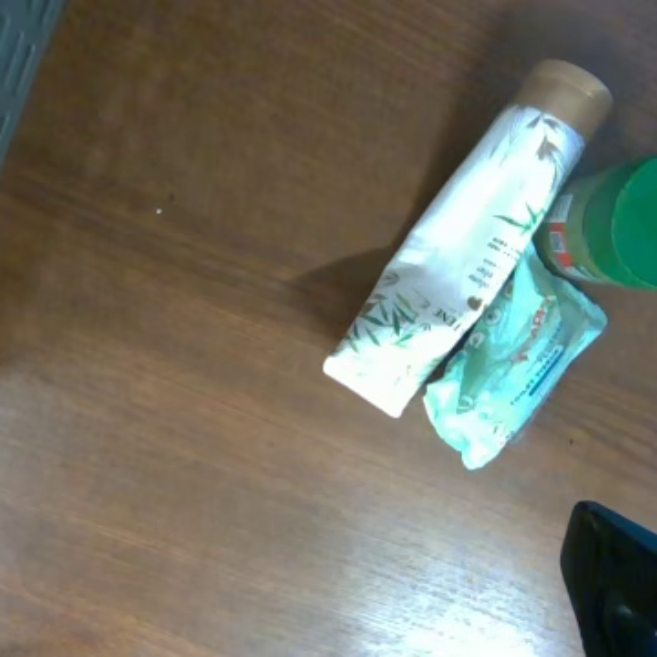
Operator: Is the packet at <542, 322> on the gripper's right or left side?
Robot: right
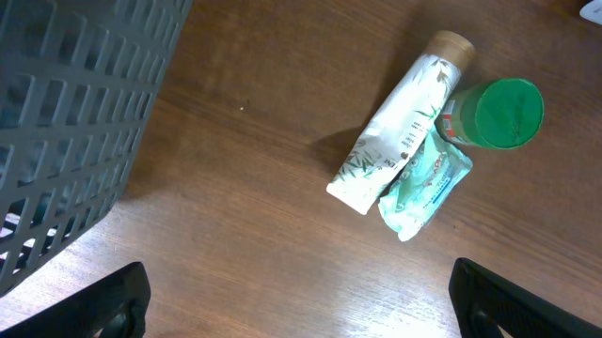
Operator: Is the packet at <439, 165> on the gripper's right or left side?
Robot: right
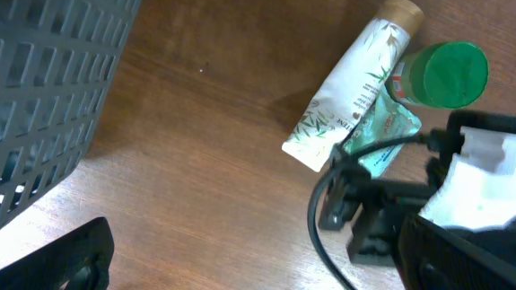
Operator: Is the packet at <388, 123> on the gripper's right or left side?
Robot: right
